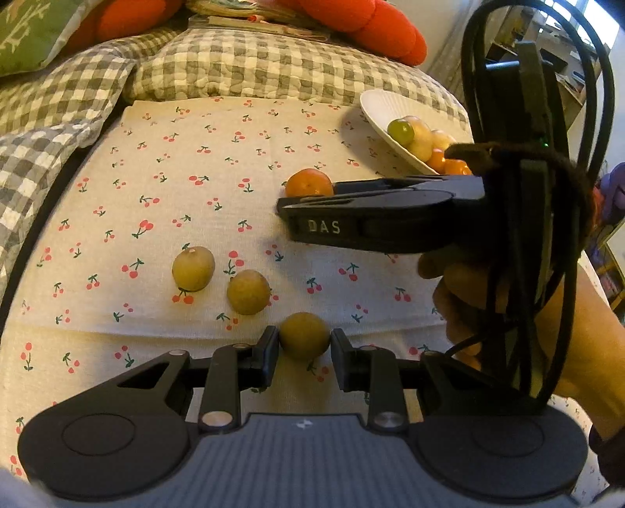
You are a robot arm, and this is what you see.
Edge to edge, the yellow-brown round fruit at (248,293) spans 2.5 centimeters.
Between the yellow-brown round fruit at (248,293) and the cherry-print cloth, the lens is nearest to the yellow-brown round fruit.
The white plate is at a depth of 31.4 centimeters.
